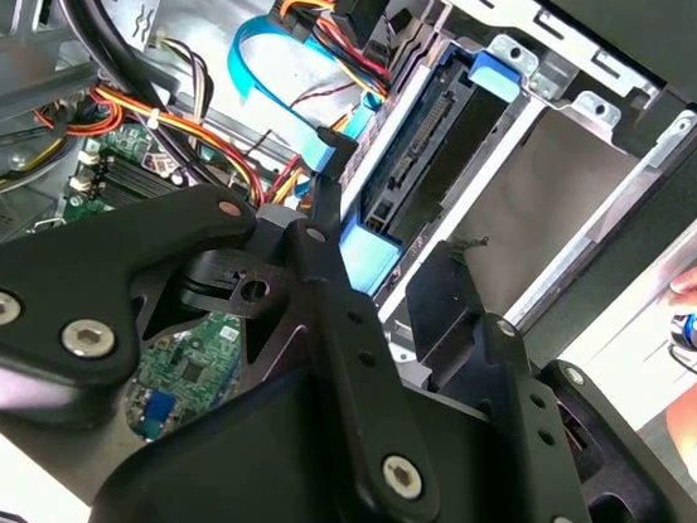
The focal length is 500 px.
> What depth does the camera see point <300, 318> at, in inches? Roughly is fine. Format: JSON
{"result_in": 4}
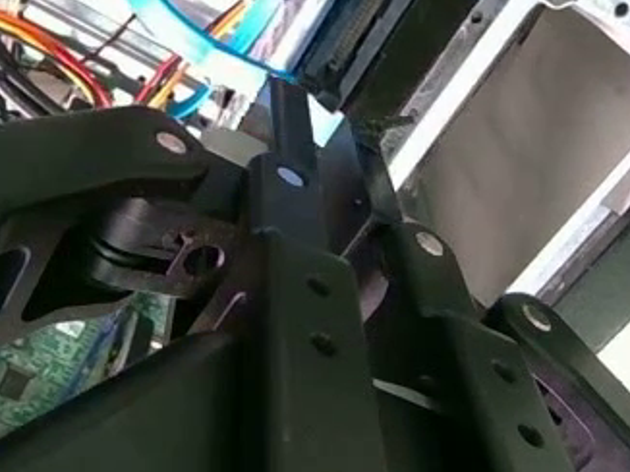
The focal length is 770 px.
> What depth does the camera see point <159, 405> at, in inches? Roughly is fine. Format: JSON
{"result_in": 3}
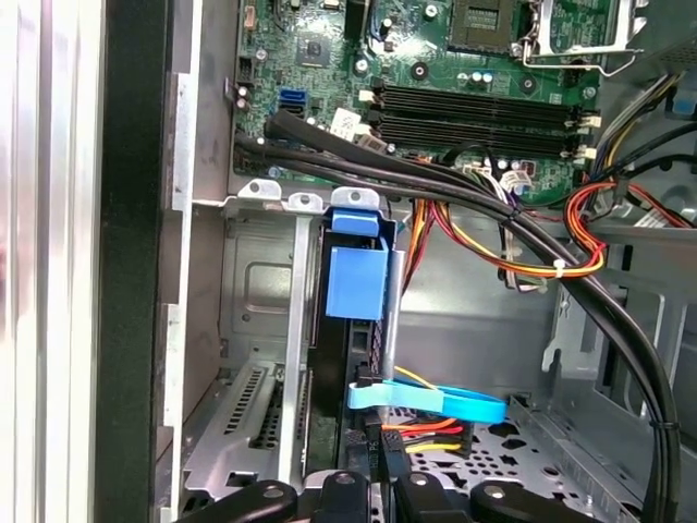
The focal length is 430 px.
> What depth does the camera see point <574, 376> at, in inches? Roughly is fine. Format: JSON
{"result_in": 11}
